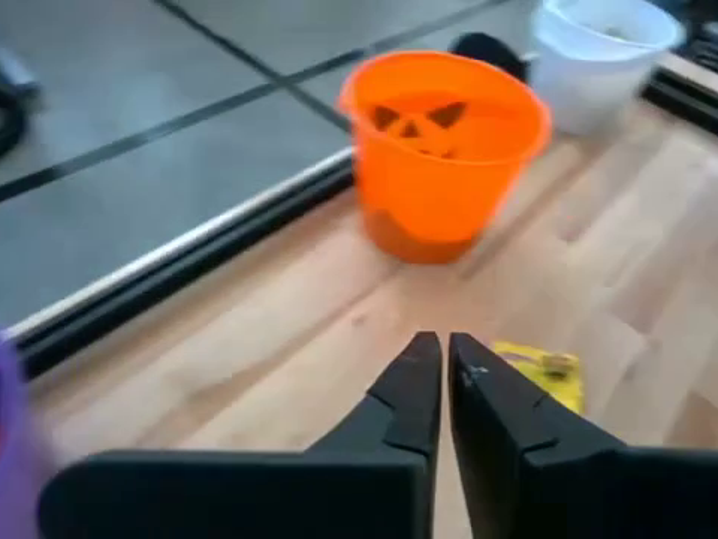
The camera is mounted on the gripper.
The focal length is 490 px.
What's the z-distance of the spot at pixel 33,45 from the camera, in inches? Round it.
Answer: 85 inches
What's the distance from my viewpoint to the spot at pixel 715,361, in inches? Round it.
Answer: 14 inches
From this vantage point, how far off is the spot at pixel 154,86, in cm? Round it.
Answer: 204 centimeters
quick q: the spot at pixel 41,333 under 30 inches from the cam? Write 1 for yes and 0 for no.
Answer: 1
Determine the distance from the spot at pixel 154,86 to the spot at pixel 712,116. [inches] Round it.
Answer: 79 inches
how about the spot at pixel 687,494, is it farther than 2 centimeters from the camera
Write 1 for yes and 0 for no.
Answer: 1
